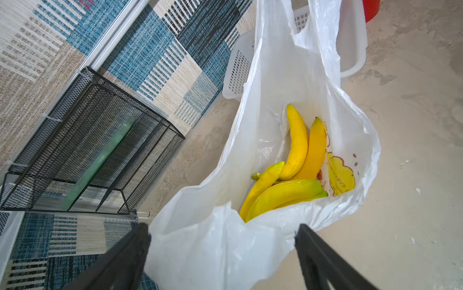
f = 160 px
Input: Along the tool's pointing axis, how far past the tip is the yellow banana near x=272, y=172?
A. 19.6 cm
B. 82.7 cm
C. 40.3 cm
D. 9.6 cm
Output: A
Input: From the jaws, how far left or right is the yellow banana near x=272, y=172?
A. left: 9.6 cm
B. right: 9.6 cm
Output: B
